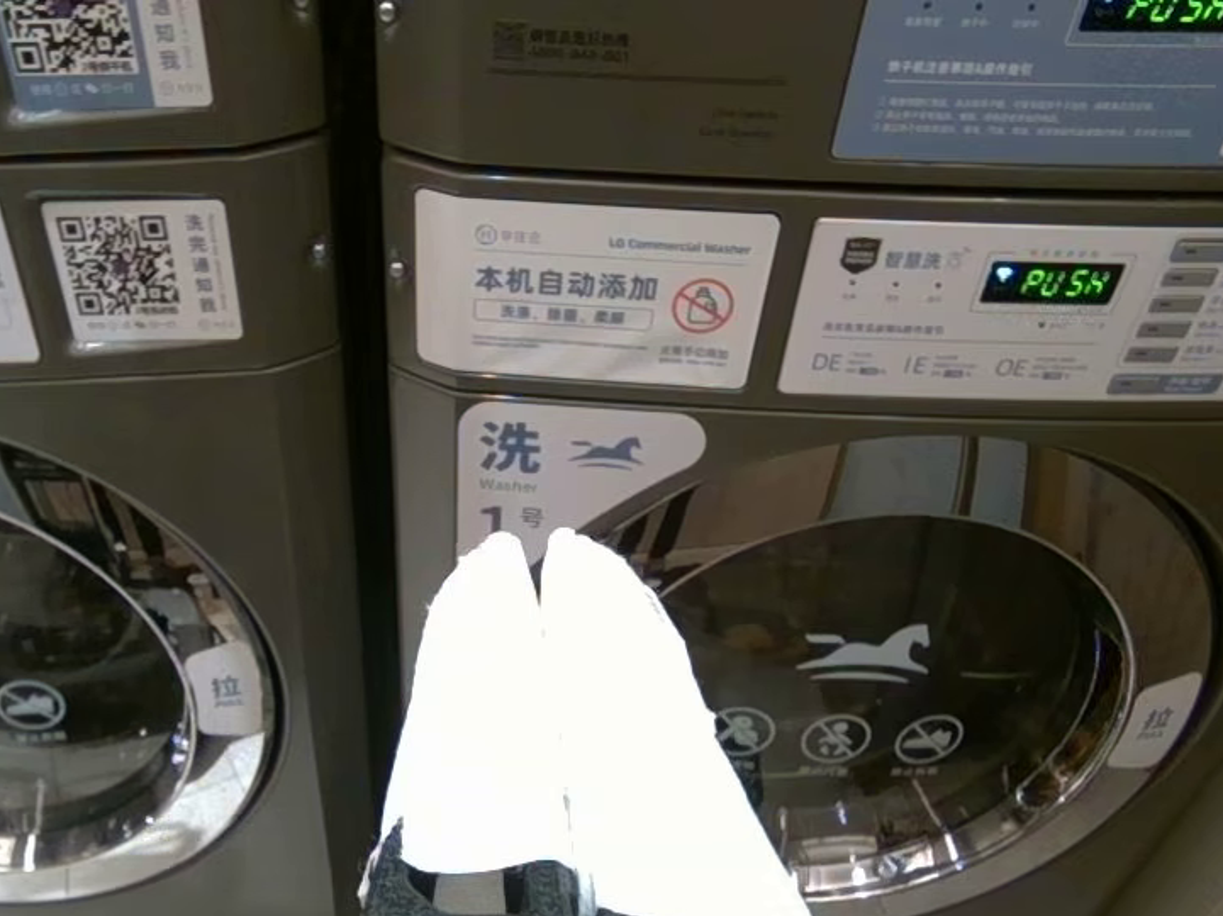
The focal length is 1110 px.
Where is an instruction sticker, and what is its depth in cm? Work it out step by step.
Position in the image: (572, 290)
Edges: (417, 279), (762, 303)
Size in pixels = sqrt((762 - 417)^2 + (303 - 279)^2) = 346 px
Physical size: about 19.3 cm
Depth = focal length * physical size / size in pixels = 1110 * 19.3 / 346 = 61.9 cm
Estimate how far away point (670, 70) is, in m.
0.533
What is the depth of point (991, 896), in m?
1.019
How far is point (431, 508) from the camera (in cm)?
74.6
